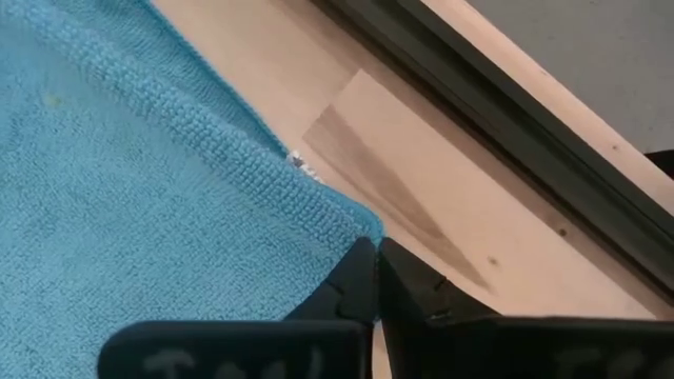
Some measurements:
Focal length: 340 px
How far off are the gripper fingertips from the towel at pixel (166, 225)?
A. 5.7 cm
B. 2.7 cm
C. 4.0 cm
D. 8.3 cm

D. 8.3 cm

